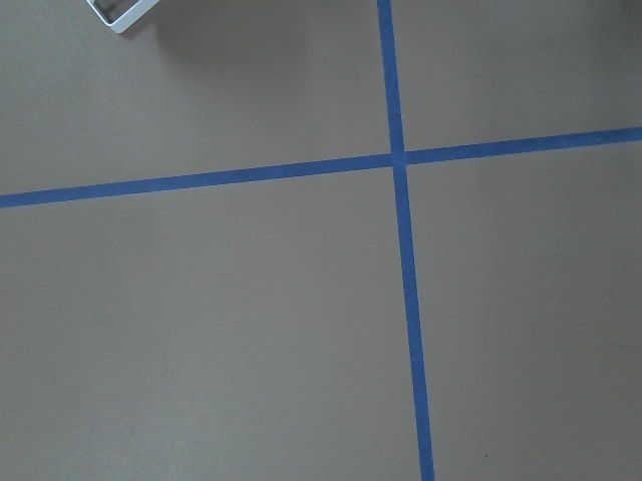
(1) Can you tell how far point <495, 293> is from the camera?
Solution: 34.5 cm
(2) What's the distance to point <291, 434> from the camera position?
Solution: 36.0 cm
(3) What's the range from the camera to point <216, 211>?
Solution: 35.8 cm
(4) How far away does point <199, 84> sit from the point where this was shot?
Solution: 35.5 cm
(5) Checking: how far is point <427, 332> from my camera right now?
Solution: 35.0 cm
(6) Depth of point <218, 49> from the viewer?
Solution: 35.3 cm
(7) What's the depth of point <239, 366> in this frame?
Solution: 36.1 cm
